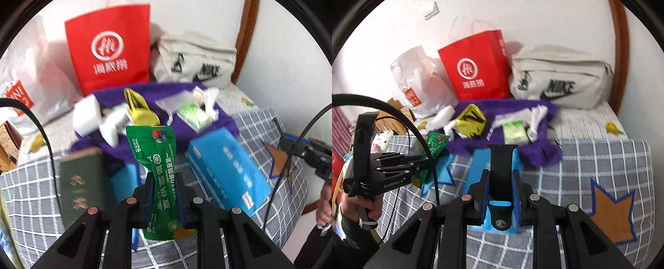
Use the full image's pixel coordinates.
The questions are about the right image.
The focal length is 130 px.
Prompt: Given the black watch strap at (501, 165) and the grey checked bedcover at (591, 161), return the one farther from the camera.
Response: the grey checked bedcover

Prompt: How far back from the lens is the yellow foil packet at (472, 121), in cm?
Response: 34.5 centimeters

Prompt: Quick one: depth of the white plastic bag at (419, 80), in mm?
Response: 389 millimeters

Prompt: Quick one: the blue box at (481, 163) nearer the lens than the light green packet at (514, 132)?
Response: yes

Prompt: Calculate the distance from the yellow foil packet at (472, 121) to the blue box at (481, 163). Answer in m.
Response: 0.155 meters

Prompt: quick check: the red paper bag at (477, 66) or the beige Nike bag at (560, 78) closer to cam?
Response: the beige Nike bag

